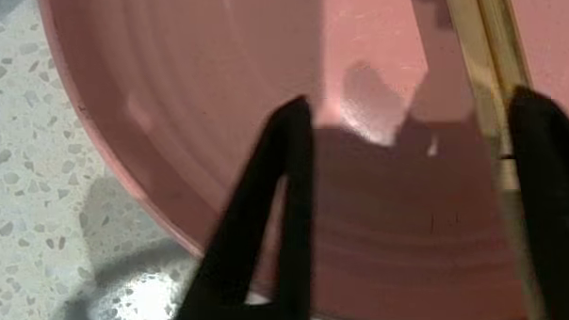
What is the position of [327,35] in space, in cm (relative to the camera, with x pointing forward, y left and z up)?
(17.7, -1.3, 3.6)

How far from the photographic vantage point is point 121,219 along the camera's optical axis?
0.189 meters

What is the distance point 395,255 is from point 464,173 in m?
0.031

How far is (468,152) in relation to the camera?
6.68 inches

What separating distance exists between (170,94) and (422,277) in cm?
8.5

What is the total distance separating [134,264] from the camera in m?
0.189

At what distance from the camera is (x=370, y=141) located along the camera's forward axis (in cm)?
17.2

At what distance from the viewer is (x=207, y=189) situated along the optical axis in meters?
0.168

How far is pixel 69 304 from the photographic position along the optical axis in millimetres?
190

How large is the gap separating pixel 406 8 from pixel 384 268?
0.075 m

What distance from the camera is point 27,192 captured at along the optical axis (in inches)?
7.53

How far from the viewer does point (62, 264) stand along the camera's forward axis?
0.190m

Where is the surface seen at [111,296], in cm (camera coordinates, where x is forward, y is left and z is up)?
(18.9, 5.0, -4.0)

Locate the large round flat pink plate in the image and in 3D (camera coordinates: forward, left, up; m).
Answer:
(219,34), at (0.176, 0.018, 0.036)

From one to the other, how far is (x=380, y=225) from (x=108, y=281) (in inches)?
3.22
